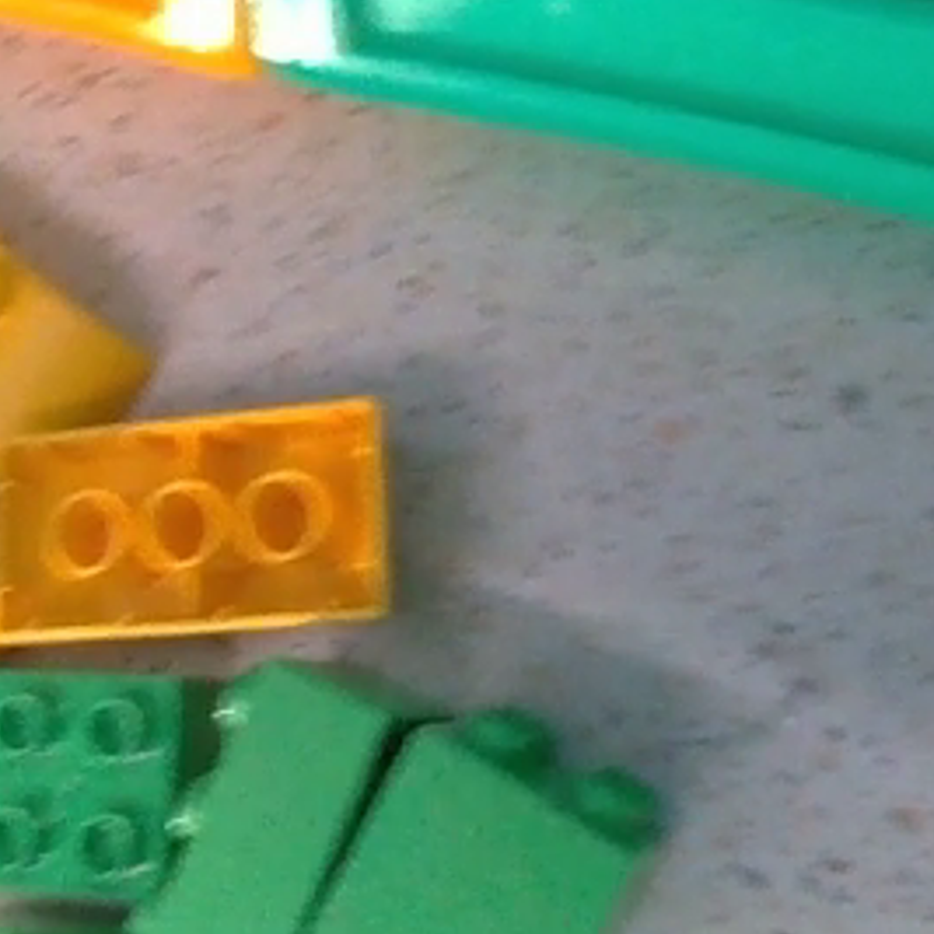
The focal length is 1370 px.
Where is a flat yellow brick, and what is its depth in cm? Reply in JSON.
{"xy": [190, 515], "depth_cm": 20.6}
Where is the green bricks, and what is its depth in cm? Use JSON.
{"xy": [334, 872], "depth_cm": 17.8}
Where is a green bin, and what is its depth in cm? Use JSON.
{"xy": [683, 33], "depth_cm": 17.8}
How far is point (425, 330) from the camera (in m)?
0.22
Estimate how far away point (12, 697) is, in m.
0.20
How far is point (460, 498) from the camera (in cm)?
21.4
